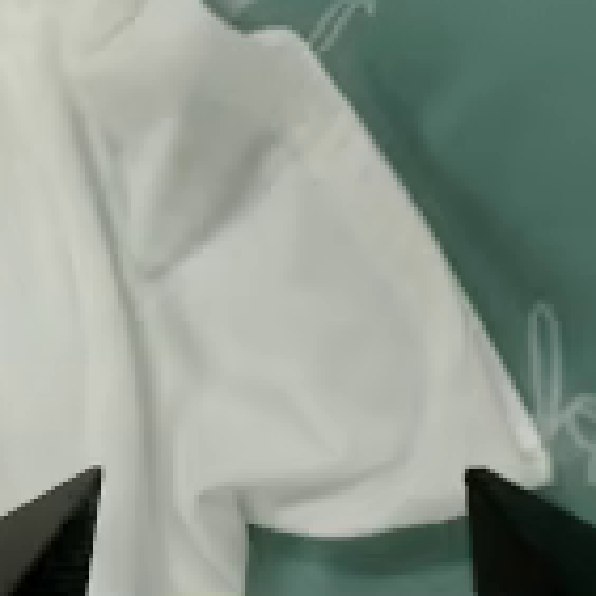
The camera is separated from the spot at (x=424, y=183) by 9.9 inches.
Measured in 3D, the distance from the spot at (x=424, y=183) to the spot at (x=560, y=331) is 2.0 inches.
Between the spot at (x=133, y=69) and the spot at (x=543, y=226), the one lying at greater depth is the spot at (x=133, y=69).
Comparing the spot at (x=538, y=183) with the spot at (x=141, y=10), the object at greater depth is the spot at (x=141, y=10).
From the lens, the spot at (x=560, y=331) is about 9.2 inches away.
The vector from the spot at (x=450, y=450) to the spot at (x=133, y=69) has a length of 6.1 inches.
